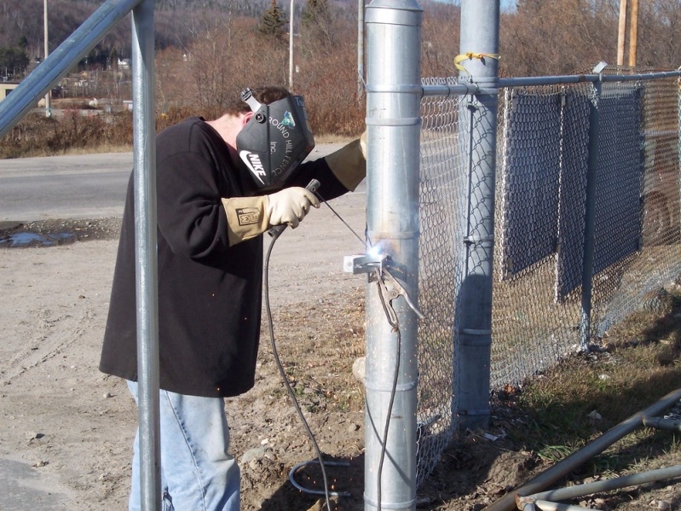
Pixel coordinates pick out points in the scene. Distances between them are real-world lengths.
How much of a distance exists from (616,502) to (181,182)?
8.16 ft

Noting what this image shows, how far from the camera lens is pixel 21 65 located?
4494cm

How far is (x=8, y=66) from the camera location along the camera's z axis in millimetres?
45438

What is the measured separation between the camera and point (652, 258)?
782 cm

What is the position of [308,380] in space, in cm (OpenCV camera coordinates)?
(-20, 77, 512)

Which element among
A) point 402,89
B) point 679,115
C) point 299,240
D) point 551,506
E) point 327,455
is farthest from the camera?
point 299,240

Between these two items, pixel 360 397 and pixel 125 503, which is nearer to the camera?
pixel 125 503

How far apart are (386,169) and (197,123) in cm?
75

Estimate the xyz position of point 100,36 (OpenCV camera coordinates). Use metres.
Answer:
(-0.51, -0.46, 1.75)

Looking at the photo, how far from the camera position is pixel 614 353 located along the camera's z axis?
19.4 feet

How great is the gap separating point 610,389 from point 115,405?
9.90ft

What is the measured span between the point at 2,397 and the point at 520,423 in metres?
3.05

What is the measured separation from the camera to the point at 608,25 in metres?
37.1

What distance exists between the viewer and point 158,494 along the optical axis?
80.4 inches

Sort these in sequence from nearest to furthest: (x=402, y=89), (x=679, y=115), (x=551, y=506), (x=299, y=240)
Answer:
1. (x=402, y=89)
2. (x=551, y=506)
3. (x=679, y=115)
4. (x=299, y=240)

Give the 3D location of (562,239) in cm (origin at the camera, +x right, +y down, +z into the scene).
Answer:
(146, -11, 545)

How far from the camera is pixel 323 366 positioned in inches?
212

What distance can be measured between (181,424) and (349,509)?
39.3 inches

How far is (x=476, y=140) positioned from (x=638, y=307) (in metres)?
3.72

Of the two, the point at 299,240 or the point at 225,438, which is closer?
the point at 225,438

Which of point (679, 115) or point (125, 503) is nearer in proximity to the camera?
point (125, 503)

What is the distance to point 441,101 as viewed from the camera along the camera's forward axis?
153 inches

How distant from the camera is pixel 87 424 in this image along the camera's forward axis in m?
4.64
